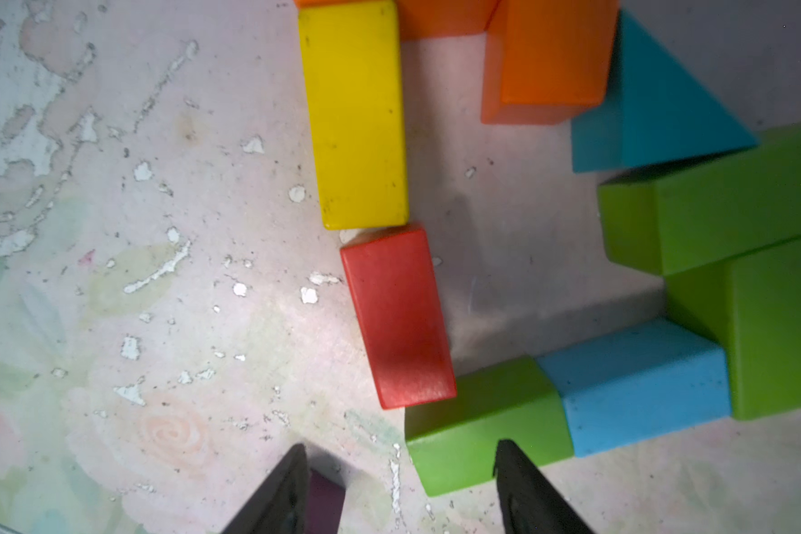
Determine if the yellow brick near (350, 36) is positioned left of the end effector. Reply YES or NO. YES
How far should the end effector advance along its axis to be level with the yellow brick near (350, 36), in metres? 0.046m
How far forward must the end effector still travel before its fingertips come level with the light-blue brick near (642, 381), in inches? 0.8in
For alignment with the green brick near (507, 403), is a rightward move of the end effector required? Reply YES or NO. YES
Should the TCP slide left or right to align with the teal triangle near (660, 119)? right
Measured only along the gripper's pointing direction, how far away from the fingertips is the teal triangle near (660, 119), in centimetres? 3.7cm
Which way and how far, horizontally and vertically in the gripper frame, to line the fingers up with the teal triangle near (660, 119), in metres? 0.077m right / 0.087m up
